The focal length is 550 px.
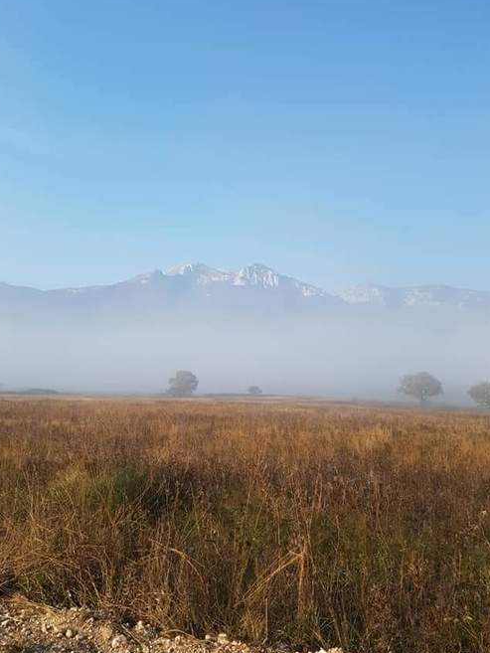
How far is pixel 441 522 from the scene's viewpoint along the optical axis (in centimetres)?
687

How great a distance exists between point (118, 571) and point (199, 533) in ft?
3.50

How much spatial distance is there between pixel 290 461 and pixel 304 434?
7.18 m

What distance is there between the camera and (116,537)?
232 inches

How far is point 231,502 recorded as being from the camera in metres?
7.58

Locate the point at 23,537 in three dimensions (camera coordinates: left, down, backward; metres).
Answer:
(2.44, 2.33, -6.02)

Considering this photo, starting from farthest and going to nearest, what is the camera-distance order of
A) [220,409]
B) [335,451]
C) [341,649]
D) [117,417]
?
[220,409] → [117,417] → [335,451] → [341,649]

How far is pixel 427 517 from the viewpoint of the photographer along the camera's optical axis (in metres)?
7.23

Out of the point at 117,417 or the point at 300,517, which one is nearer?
the point at 300,517

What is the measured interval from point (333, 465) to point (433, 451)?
4.64 metres

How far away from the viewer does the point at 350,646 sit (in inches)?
170

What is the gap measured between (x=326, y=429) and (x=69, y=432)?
9.70m

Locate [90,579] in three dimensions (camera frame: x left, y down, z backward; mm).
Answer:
(1498, 2474, -5323)

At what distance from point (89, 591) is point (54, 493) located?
2291 millimetres

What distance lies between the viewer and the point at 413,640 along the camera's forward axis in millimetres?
4305

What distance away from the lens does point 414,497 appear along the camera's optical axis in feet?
26.6

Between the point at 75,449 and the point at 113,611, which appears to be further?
the point at 75,449

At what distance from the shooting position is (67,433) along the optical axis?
656 inches

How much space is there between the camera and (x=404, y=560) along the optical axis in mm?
5348

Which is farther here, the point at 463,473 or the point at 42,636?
the point at 463,473

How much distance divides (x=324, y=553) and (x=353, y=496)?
207 centimetres

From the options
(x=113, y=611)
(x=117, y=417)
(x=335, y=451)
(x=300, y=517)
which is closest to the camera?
(x=113, y=611)

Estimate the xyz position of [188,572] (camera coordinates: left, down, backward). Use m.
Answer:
(0.53, 2.30, -5.09)
